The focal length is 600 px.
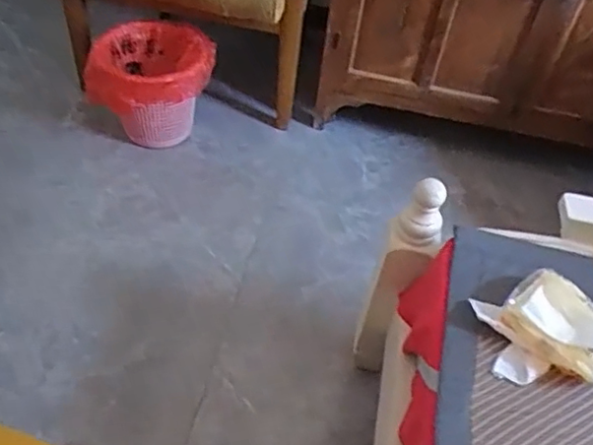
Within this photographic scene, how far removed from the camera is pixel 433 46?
144.0cm

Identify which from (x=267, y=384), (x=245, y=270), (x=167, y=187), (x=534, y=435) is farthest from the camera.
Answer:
(x=167, y=187)

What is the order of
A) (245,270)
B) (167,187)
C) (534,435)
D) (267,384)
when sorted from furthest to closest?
(167,187) → (245,270) → (267,384) → (534,435)

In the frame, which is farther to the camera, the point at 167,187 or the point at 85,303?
the point at 167,187

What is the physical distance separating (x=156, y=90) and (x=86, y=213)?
335 mm

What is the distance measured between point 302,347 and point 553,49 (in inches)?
35.76

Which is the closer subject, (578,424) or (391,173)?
(578,424)

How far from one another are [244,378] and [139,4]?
1.010 metres

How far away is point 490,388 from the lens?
2.214ft

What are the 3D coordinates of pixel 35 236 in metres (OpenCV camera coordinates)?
(-0.577, 0.032, 1.327)

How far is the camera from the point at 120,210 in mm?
1470

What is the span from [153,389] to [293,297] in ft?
1.140

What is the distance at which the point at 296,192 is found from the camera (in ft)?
5.031

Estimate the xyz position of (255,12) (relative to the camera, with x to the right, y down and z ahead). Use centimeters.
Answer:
(-9.8, -50.2, 142.9)

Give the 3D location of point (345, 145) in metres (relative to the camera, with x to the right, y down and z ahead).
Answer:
(0.132, -0.210, 1.624)

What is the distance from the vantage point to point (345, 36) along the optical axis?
4.906 feet

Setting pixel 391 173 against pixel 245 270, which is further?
pixel 391 173

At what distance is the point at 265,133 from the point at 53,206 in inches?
23.11

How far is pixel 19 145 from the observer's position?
158.5cm

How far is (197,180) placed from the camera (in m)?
1.546

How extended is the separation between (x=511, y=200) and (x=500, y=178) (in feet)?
0.212

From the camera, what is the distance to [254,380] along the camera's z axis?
1150 mm

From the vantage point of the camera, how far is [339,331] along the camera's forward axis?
4.034ft
